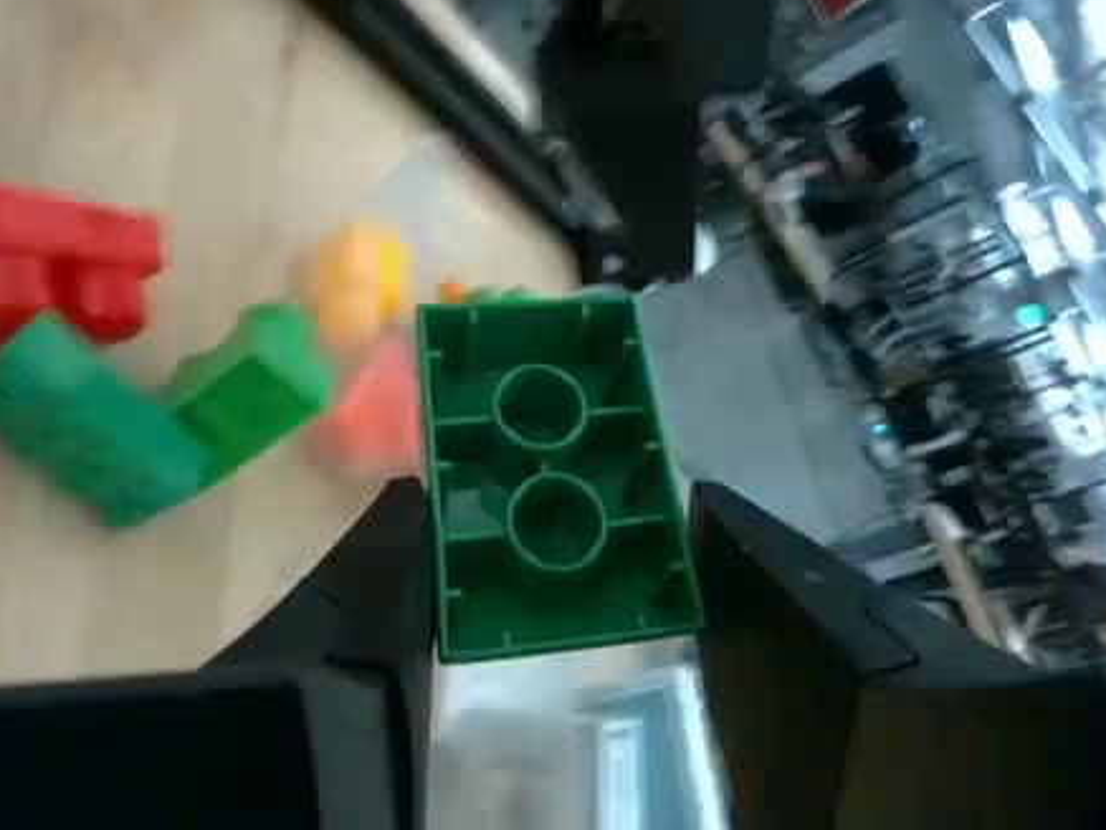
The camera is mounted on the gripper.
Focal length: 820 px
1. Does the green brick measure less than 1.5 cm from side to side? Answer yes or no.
No.
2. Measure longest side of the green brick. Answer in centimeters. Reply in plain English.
close to 4.5 cm
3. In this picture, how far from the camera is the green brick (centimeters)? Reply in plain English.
10.2 cm.
